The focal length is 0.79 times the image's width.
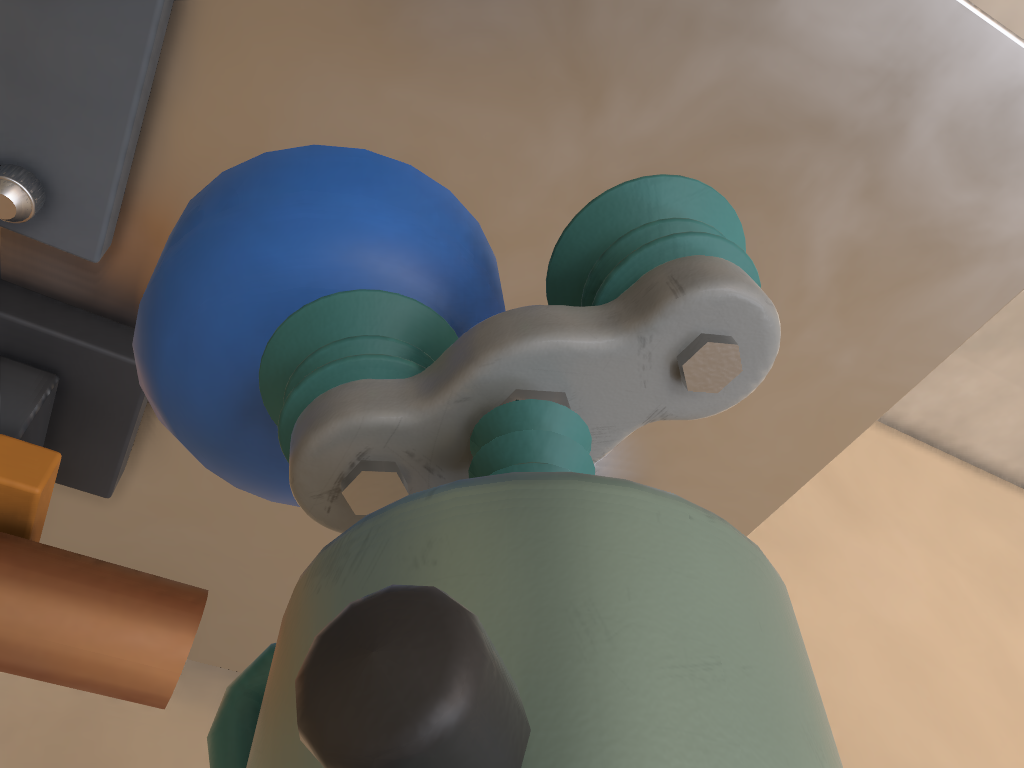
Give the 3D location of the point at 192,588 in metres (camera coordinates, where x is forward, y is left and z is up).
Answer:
(0.305, 0.119, -0.076)

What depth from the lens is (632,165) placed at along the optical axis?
0.970ft

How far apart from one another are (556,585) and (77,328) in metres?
0.320

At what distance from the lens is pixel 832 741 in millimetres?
64

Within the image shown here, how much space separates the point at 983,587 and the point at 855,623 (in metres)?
0.373

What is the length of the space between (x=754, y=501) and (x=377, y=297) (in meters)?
0.332

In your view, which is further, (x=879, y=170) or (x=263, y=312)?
(x=879, y=170)

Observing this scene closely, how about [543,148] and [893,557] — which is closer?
[543,148]

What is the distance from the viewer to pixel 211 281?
0.121 m

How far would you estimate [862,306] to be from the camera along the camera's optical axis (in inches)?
13.25

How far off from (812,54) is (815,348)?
0.416ft

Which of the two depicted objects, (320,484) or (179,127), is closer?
(320,484)

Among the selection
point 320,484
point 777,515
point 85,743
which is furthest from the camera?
point 777,515

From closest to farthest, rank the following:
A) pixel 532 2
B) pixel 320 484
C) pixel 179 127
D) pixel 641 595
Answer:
pixel 641 595 → pixel 320 484 → pixel 532 2 → pixel 179 127

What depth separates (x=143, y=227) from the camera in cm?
31.1

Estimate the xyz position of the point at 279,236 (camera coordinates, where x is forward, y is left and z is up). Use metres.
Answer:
(0.121, 0.034, 0.022)

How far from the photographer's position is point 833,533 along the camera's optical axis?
1.146 meters

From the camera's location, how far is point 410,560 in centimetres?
6.5

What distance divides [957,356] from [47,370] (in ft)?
4.709

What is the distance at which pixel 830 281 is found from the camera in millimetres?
328

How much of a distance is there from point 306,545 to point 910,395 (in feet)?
4.317

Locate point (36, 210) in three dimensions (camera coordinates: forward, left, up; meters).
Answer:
(0.281, 0.163, 0.060)

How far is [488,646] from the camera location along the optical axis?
0.048m
